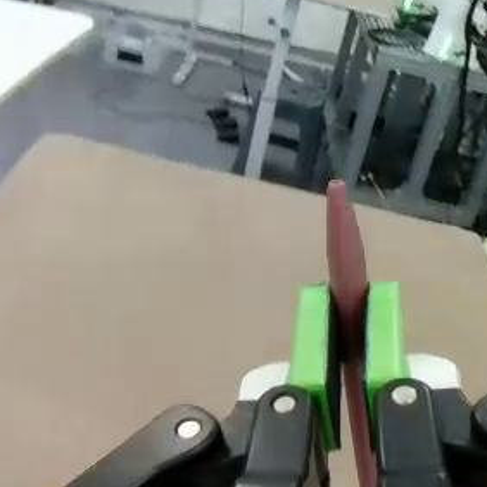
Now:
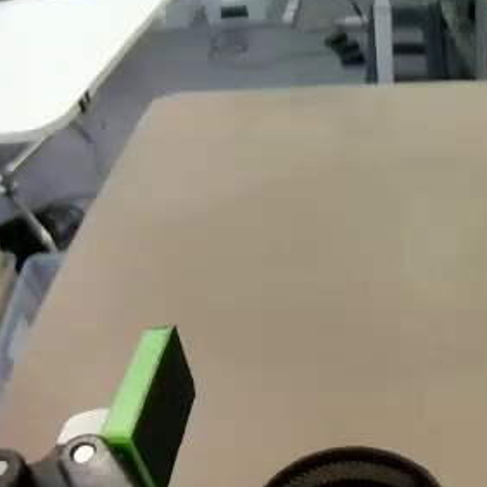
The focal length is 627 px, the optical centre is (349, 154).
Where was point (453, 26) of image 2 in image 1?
[330, 131]
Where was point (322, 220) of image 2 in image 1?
[169, 285]
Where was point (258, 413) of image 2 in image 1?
[85, 432]
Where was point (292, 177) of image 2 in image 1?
[152, 241]
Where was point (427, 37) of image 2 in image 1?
[303, 135]
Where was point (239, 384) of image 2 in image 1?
[73, 404]
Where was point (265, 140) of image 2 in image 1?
[136, 201]
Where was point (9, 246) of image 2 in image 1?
out of view
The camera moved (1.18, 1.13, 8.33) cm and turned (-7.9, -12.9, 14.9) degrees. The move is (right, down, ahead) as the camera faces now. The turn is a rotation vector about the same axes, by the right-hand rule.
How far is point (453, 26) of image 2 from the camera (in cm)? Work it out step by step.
Same point in image 1: (330, 131)
Lens distortion: small
Without the rotation = (330, 131) rotated by (7.9, 12.9, -14.9) degrees = (455, 30)
Disparity in y = 30 - 26 = 4 px, too small to triangulate
Estimated depth ≈ 259.5 cm
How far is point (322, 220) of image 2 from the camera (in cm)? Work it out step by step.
Same point in image 1: (169, 285)
Lens distortion: too large to triangulate
Estimated depth ≈ 52.8 cm
